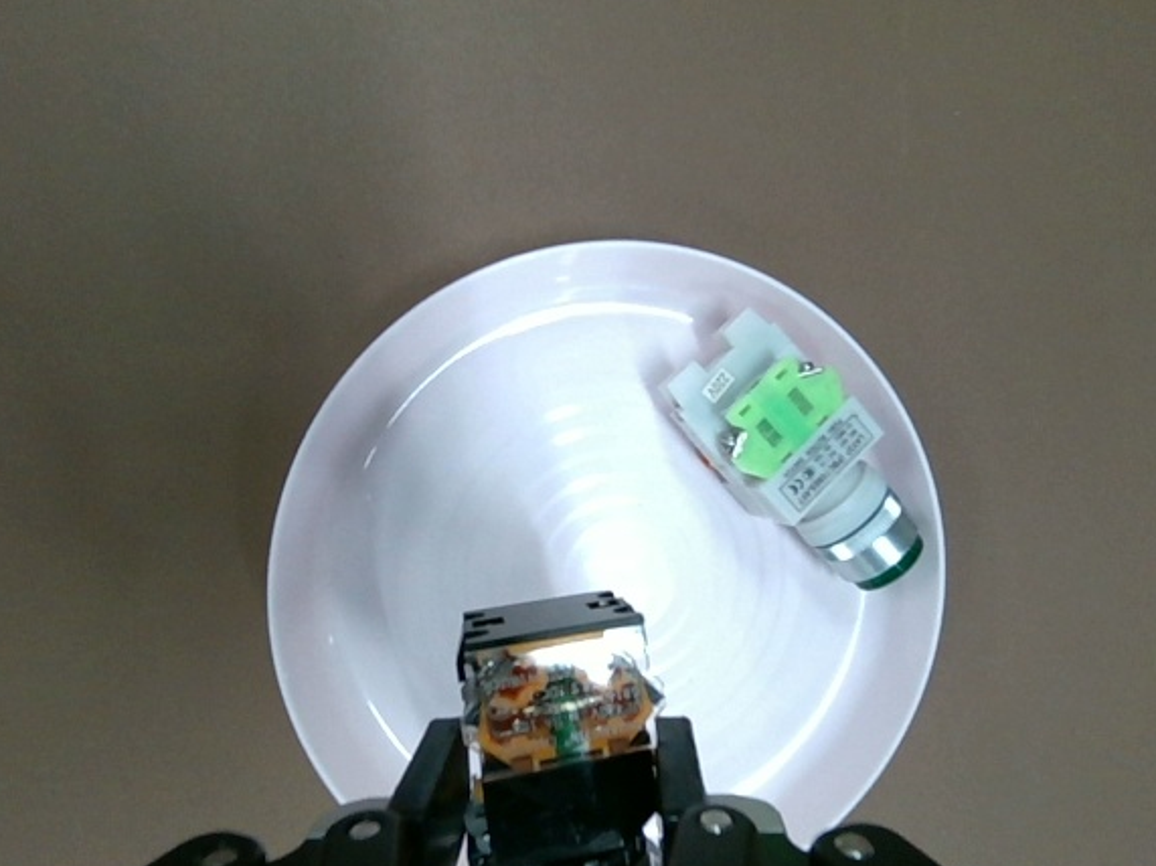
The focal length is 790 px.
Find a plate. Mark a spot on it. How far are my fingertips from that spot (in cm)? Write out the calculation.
Where the fingertips would meet: at (558, 759), depth ≈ 16.4 cm
Plate: at (494, 460), depth ≈ 21.7 cm
Forward = object depth − fingertip depth = 21.7 − 16.4 = 5.3 cm
Right of the fingertips ≈ -2.1 cm
Down from the fingertips ≈ -6.4 cm
Total distance = √(forward² + right² + down²) = √(5.3² + (-2.1)² + (-6.4)²) = 8.6 cm
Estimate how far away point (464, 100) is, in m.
0.212
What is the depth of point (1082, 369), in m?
0.253
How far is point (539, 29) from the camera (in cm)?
21.5
